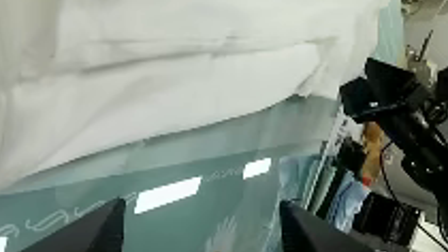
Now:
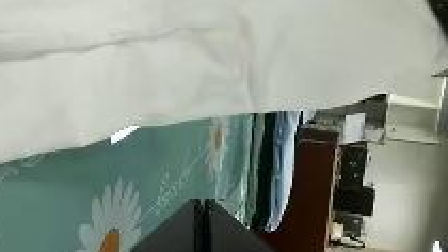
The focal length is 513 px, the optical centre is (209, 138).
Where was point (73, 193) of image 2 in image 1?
[215, 211]
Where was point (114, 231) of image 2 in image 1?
out of view
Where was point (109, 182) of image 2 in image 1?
[230, 215]
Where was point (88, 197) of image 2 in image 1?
[219, 219]
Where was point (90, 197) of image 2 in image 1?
[220, 219]
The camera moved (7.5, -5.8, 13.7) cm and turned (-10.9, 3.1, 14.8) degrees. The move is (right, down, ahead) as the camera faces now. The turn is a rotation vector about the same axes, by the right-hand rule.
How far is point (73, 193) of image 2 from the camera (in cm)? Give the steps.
Match in image 1: (215, 211)
Lens distortion: small
With the camera's turn undone = (215, 211) rotated by (10.9, -3.1, -14.8) degrees = (193, 114)
Parallax in x = 193 - 73 = 120 px
Pixels from centre = 193 - 209 = -16 px
Depth = (focal length * move right - pixels from centre * move ahead) / parallax = (513 * 7.5 - (-16) * 13.7) / 120 = (3847.5 - (-219.2)) / 120 = 4066.7 / 120 = 33.9 cm
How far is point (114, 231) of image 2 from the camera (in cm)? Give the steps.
Match in image 1: out of view, so can't triangulate
Estimated depth ~ 40.6 cm
